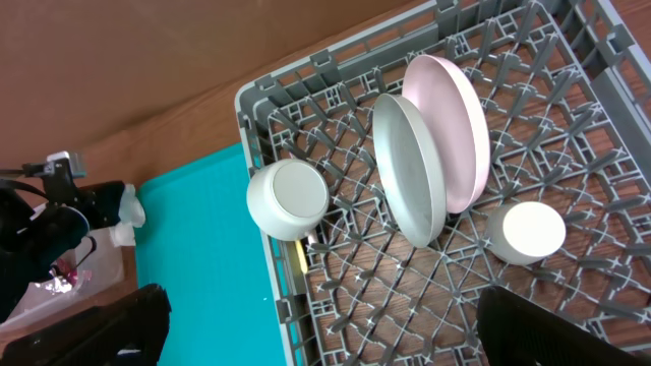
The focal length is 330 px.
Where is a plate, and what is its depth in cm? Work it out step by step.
Location: (437, 86)
Endpoints: (424, 54), (479, 196)
Size in pixels = sqrt((479 - 424)^2 + (196 - 54)^2) = 152 px
Actual size: about 16.1 cm
Depth = focal length * actual size / size in pixels = 330 * 16.1 / 152 = 35.0 cm
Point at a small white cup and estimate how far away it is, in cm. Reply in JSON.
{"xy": [525, 225], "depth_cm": 34.0}
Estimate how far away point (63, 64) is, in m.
0.540
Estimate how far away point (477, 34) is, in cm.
50.1
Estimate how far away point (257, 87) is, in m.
0.520
